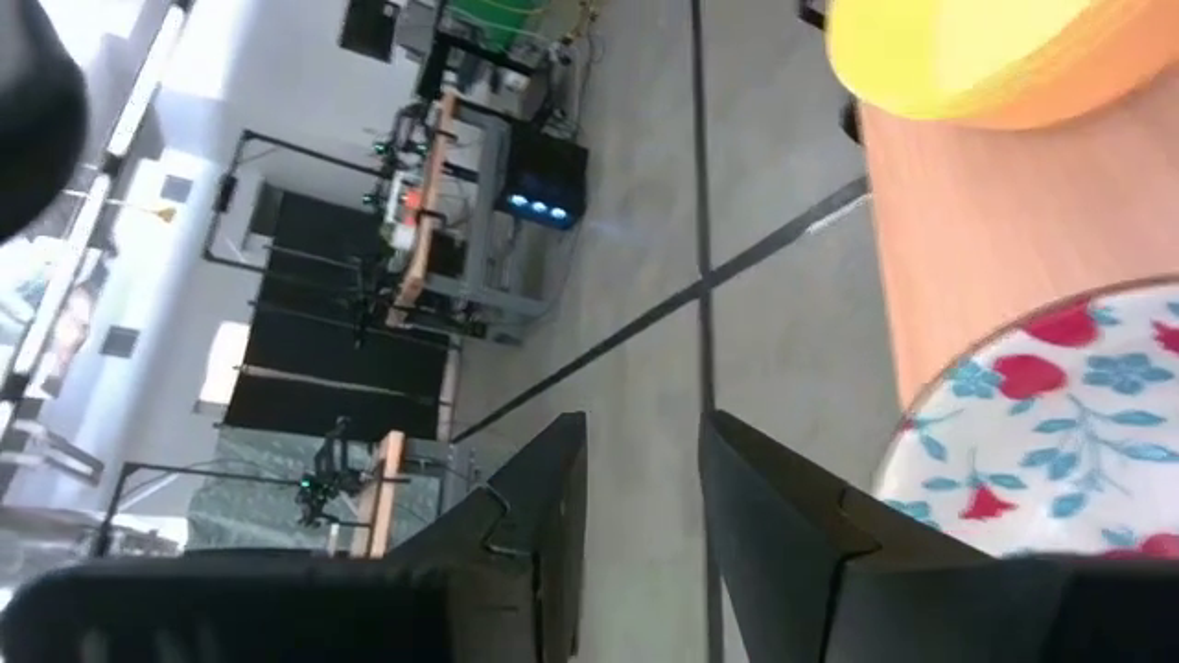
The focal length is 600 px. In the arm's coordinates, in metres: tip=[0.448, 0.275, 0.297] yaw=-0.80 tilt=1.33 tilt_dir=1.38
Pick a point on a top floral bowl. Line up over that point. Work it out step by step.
Top floral bowl: pixel (1028, 466)
Where the gripper would land: (963, 492)
Error right in the picture ~ 0.012 m
Error up in the picture ~ 0.004 m
Picture right, in the arm's axes = (cos(yaw), sin(yaw)) = (cos(-0.80), sin(-0.80)) = (0.697, -0.717)
Picture up, in the arm's axes = (-sin(yaw), cos(yaw)) = (0.717, 0.697)
Move = error right * picture right + error up * picture up = 0.012 * (0.697, -0.717) + 0.004 * (0.717, 0.697) = (0.011, -0.006) m
Target = tip + move = (0.448, 0.275) + (0.011, -0.006) = (0.459, 0.269) m
Length of the move = sqrt(0.011**2 + (-0.006)**2) = 0.013 m
Lined up to begin with (within 0.02 m)? 0.013 < 0.02, so yes
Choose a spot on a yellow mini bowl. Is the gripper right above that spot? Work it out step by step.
Yellow mini bowl: pixel (1041, 46)
Where the gripper would land: (963, 492)
Error right in the picture ~ 0.051 m
Error up in the picture ~ 0.113 m
Picture right, in the arm's axes = (cos(yaw), sin(yaw)) = (cos(-0.80), sin(-0.80)) = (0.697, -0.717)
Picture up, in the arm's axes = (-sin(yaw), cos(yaw)) = (0.717, 0.697)
Move = error right * picture right + error up * picture up = 0.051 * (0.697, -0.717) + 0.113 * (0.717, 0.697) = (0.117, 0.042) m
Target = tip + move = (0.448, 0.275) + (0.117, 0.042) = (0.565, 0.317) m
Length of the move = sqrt(0.117**2 + 0.042**2) = 0.124 m
Lined up (within 0.02 m)? 0.124 >= 0.02, so no
